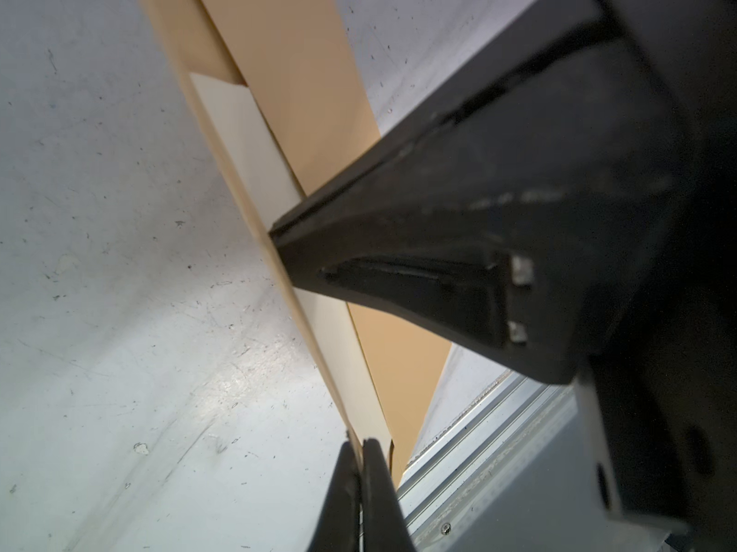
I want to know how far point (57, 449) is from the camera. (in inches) 5.4 in.
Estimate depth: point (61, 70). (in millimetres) 115 mm.
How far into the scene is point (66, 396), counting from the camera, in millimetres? 135 mm.
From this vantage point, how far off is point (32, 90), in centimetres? 11.2 cm.
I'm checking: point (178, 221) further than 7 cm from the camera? Yes.
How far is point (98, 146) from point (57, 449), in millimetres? 133 mm.
